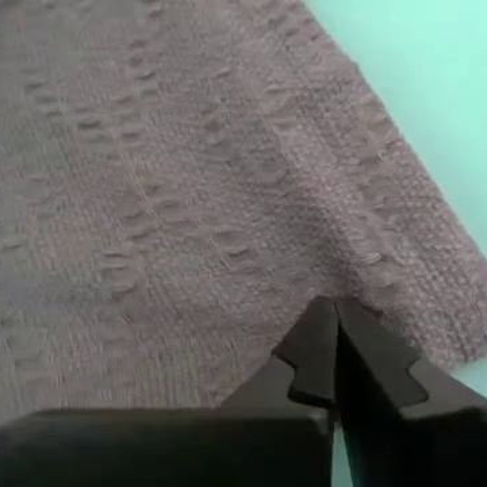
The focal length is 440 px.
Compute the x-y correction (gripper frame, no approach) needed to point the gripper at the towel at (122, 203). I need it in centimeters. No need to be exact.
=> You'd move 5cm to the left and 3cm up.
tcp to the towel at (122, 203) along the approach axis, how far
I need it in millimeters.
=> 12mm along the approach axis.
